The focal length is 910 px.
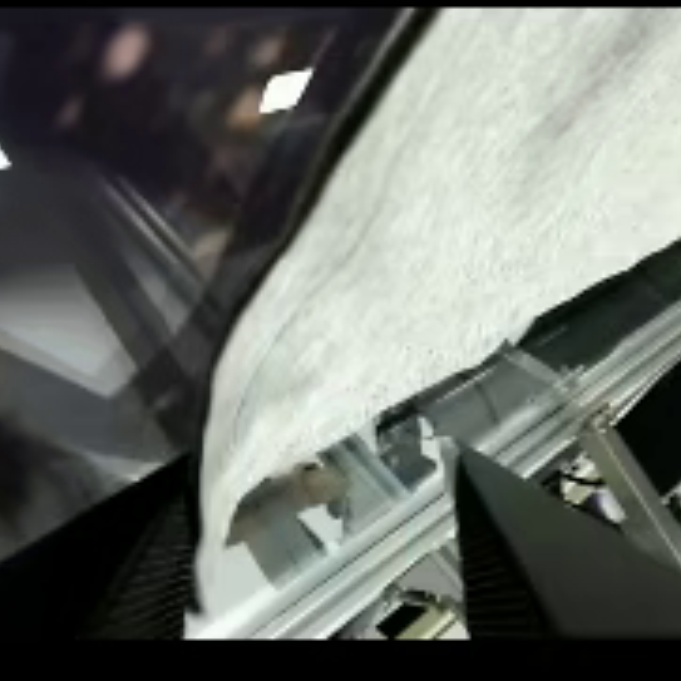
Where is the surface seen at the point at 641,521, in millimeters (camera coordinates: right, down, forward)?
(192, 115, 582)

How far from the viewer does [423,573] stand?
497 millimetres

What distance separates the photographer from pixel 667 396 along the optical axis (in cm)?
74.4

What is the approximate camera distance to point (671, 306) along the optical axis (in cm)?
58.2

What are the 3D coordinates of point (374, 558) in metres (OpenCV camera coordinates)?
(0.018, 0.116, 0.479)

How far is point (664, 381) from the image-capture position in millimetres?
742

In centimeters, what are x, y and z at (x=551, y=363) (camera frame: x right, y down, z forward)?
(11.1, 1.2, 48.0)

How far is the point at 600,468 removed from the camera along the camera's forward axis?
2.010ft

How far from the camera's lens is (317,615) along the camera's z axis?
1.495ft

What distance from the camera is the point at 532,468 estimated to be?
581 millimetres

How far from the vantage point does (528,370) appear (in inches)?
18.30

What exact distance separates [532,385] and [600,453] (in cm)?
16.7

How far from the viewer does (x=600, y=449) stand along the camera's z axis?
2.008ft
